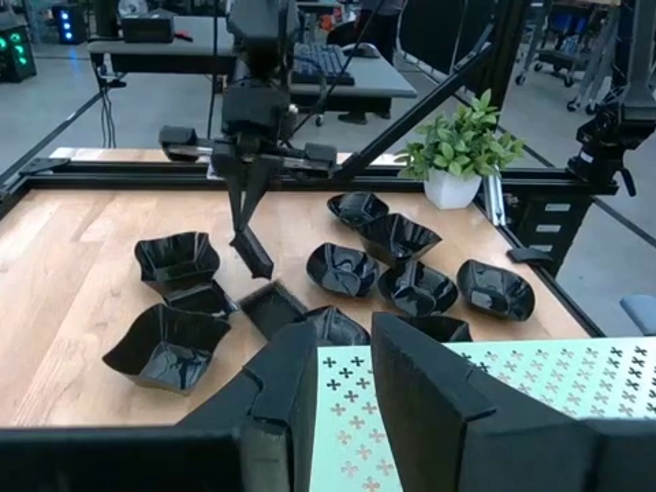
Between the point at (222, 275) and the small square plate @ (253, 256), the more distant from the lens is the point at (222, 275).
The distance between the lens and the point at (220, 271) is 21.2 inches.
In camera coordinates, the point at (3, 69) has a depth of 173.8 inches.
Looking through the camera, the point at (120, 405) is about 14.4 inches away.
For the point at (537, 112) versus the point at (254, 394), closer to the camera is the point at (254, 394).
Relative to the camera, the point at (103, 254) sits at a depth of 21.5 inches.
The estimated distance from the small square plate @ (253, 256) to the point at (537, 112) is 188.1 inches.
